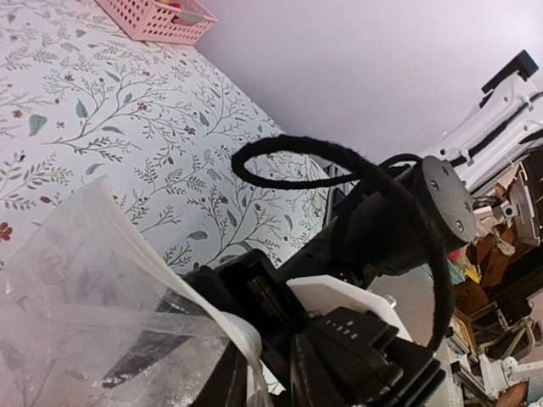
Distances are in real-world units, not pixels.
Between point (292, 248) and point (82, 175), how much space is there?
271 millimetres

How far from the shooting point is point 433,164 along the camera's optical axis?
0.493 ft

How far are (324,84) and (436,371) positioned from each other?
62.6cm

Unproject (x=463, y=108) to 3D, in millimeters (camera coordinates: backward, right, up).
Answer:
(-543, 451, 212)

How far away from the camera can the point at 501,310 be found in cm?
250.9

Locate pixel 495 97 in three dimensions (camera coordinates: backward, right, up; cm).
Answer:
(-21.3, 22.5, 10.1)

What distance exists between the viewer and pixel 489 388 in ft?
1.851

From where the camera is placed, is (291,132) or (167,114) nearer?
(167,114)

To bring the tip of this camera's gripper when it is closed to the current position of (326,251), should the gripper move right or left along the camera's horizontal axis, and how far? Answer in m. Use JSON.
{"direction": "right", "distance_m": 0.037}

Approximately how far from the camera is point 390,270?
0.163 meters

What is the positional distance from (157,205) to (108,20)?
1.312ft

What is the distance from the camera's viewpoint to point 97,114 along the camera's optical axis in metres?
0.279

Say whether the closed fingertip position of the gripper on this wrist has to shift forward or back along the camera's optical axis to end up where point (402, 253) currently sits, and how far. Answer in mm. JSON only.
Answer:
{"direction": "forward", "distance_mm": 55}

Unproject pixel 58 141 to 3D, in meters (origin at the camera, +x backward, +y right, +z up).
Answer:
(-0.224, -0.201, 0.056)

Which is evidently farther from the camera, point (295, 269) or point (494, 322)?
point (494, 322)

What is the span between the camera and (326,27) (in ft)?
1.764

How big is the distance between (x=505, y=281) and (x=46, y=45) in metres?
4.754

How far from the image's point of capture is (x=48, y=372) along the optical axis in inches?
4.79

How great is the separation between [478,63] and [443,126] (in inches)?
6.98

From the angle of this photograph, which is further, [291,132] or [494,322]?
[494,322]

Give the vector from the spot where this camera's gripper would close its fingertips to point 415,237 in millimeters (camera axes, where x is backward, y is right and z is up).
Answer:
(-44, 77, 32)

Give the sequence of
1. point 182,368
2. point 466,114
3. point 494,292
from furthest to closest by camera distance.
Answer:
point 494,292
point 466,114
point 182,368

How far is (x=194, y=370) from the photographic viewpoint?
0.350 feet

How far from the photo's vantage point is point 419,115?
0.582 m

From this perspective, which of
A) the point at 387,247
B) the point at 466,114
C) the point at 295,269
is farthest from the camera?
the point at 466,114

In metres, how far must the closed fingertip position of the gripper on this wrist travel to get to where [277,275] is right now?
0.047

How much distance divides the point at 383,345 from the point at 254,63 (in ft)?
2.144
